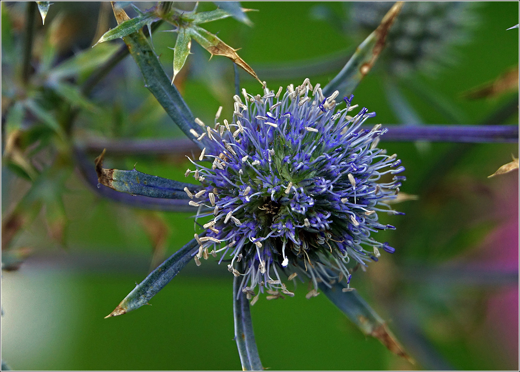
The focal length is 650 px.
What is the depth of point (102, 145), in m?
0.089
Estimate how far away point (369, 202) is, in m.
0.068
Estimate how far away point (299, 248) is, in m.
0.066
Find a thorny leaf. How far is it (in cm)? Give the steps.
Pixel: (158, 79)
Edge pixels: (113, 6), (201, 148)
Span in pixels = √((201 − 113)² + (148 − 6)²) = 167 px
Physical span ≈ 1.6 cm
Distance = focal length × physical span / span in pixels = 650 × 1.6 / 167 = 6.2 cm
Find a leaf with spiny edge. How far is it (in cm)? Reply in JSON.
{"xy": [141, 182], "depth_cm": 6.3}
